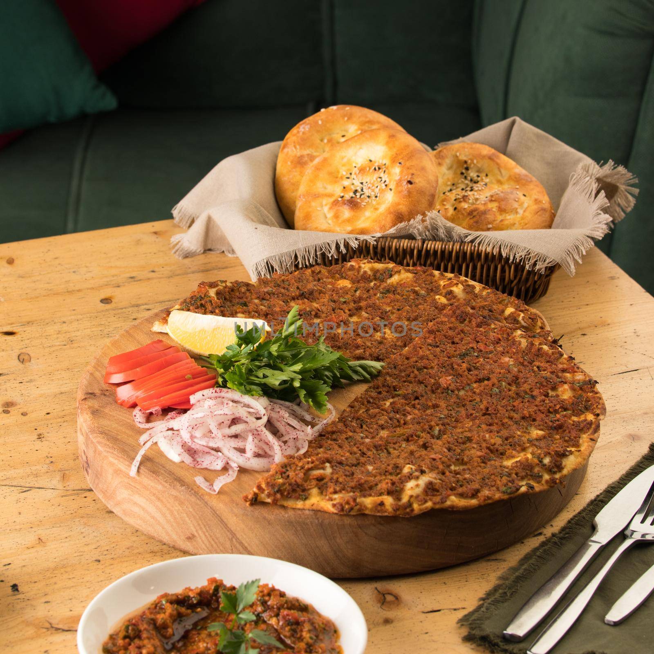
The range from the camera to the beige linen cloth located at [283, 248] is 94.3 cm.
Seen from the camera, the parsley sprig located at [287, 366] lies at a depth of 76.3 cm.
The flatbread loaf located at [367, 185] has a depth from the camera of 98.2 cm.
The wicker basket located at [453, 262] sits 93.1 cm from the camera.
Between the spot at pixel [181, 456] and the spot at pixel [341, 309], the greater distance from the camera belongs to the spot at pixel [341, 309].
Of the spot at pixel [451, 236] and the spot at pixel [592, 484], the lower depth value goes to the spot at pixel [592, 484].
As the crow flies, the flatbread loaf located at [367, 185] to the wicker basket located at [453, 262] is 11.0 cm.
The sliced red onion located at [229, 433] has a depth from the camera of 73.6 cm.
